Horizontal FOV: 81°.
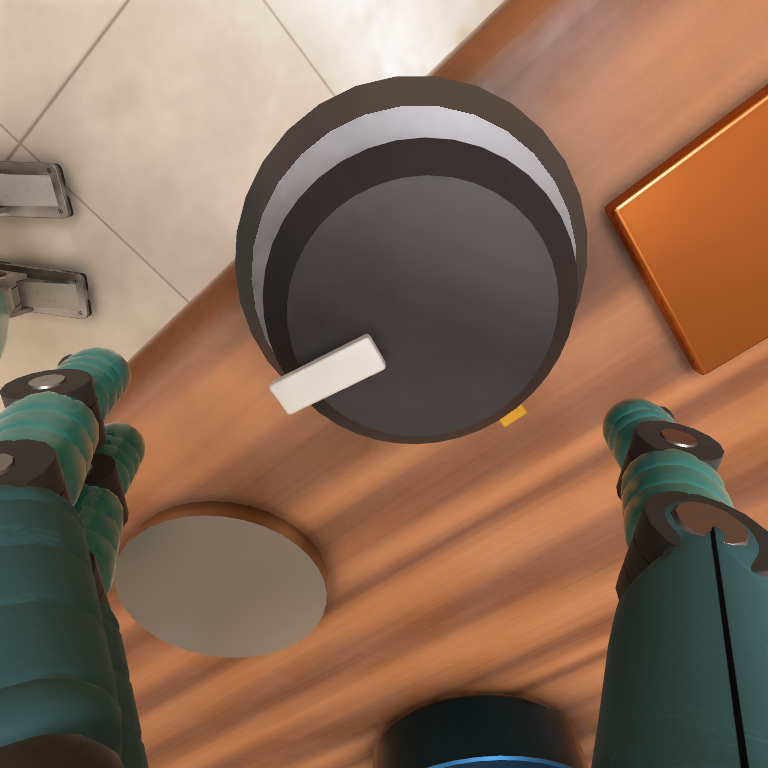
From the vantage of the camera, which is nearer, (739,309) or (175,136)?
(739,309)

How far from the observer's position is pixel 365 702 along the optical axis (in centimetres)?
30.3

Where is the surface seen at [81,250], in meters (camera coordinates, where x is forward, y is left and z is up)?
(0.917, 0.620, 0.274)

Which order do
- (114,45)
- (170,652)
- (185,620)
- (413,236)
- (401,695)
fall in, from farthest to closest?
1. (114,45)
2. (401,695)
3. (170,652)
4. (185,620)
5. (413,236)

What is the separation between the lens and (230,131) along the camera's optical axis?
825 mm

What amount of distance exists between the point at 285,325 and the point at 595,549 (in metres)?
0.21

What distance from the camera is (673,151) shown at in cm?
15.4

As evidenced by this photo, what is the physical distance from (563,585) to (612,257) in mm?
183

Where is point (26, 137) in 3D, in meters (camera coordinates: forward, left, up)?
(0.824, 0.659, 0.454)

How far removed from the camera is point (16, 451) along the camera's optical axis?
70mm

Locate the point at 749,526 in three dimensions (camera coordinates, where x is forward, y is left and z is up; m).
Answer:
(0.077, -0.063, -0.025)

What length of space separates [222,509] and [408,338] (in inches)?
5.89

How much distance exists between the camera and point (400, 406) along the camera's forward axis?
12.5 cm

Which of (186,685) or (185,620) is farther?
(186,685)

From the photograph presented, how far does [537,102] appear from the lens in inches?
5.77

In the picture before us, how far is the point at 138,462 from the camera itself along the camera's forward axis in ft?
0.41

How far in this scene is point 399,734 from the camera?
0.976ft

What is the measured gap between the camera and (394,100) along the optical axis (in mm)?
122

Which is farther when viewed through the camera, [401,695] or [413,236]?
[401,695]

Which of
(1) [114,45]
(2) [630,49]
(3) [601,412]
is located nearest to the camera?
(2) [630,49]

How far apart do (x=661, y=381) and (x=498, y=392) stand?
0.11 m

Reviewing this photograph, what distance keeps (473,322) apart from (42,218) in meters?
1.09

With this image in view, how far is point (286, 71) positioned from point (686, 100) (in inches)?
32.65
